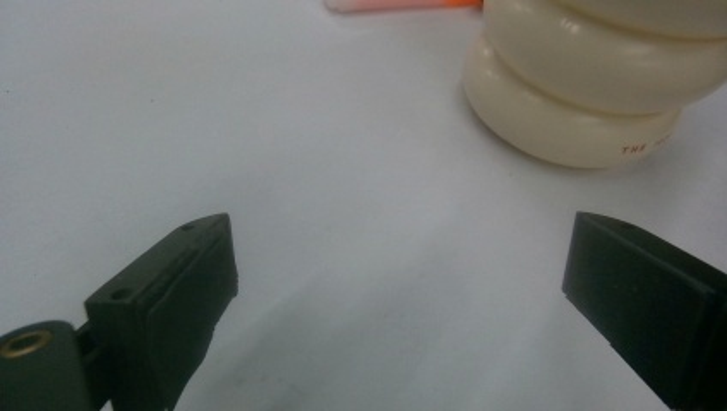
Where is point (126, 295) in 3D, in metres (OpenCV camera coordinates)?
(-0.039, 0.015, 0.061)

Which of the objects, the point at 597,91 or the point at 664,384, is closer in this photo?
the point at 664,384

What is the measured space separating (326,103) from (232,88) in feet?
0.160

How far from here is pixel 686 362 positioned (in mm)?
58

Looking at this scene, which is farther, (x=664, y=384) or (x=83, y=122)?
(x=83, y=122)

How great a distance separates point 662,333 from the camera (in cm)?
6.2

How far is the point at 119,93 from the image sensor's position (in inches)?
7.08

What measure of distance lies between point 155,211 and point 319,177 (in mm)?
66

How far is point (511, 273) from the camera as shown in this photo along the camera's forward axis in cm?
14.3

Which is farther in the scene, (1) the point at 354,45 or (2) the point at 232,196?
(1) the point at 354,45

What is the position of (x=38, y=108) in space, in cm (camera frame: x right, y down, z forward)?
(-14.9, -4.5, 16.9)

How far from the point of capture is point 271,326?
12.3 cm

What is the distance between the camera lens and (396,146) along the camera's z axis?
176 millimetres

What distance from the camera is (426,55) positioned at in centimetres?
22.2

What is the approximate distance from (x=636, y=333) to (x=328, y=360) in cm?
8.4

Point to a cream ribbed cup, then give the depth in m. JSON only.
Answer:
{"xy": [592, 77], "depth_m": 0.134}

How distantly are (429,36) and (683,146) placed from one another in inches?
6.05

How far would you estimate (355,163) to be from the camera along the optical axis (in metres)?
0.168
